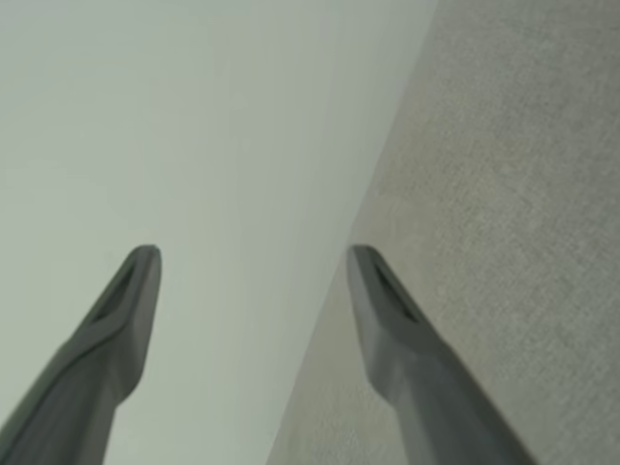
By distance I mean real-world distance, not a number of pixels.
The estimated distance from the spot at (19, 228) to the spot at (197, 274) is 284mm.
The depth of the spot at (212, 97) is 599mm.
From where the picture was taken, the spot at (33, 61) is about 545mm away.
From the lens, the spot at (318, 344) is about 504mm away.
